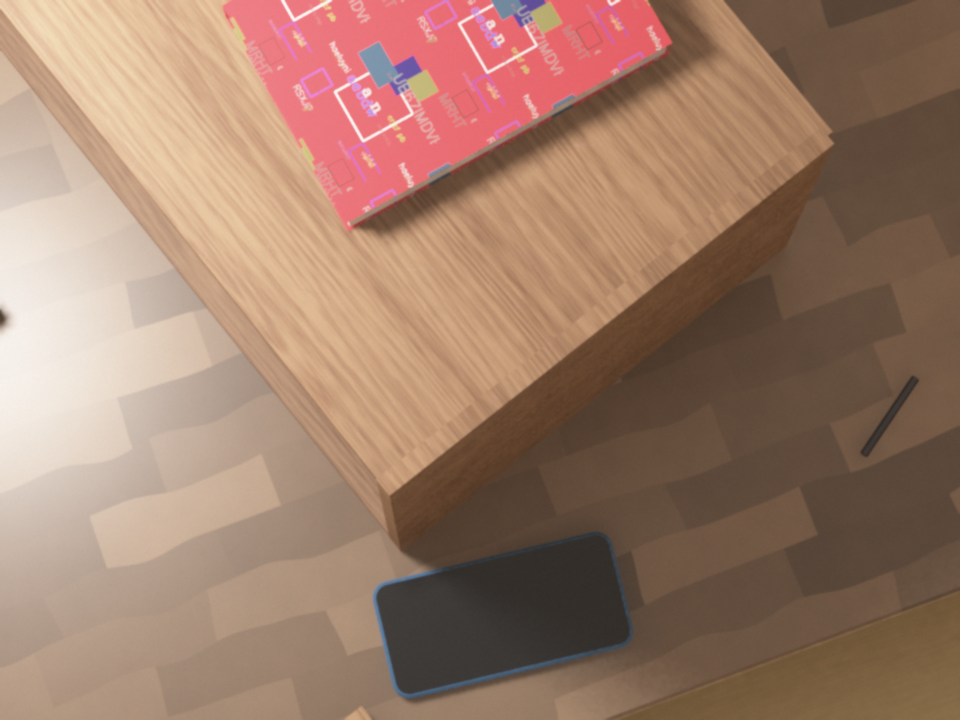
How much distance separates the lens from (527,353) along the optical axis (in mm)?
1823

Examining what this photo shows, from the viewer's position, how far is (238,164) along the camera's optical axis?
1838mm

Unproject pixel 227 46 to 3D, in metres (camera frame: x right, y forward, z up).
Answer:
(-0.132, 1.848, 0.164)

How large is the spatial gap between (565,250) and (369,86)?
0.132 metres

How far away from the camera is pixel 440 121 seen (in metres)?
1.818

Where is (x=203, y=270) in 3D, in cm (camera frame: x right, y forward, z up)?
(-16.5, 210.8, 5.4)

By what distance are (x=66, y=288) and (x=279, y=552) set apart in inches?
8.07

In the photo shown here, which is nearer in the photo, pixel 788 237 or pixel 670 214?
pixel 670 214

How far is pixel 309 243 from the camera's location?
6.009 ft

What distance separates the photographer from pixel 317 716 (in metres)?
2.078

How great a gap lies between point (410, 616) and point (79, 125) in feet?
1.171

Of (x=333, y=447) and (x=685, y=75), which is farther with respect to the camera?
(x=333, y=447)

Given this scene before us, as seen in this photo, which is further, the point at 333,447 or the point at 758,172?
the point at 333,447

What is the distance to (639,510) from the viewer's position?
2.097 m

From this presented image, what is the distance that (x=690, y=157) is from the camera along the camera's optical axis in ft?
6.033

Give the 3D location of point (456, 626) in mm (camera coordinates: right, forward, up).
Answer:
(-14, 2078, -157)

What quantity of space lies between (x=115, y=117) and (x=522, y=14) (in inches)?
8.64

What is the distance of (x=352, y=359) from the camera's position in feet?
5.978

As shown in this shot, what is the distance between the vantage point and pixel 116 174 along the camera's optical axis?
6.947 feet

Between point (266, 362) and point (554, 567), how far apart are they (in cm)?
21.0

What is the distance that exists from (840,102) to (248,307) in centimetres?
47.7
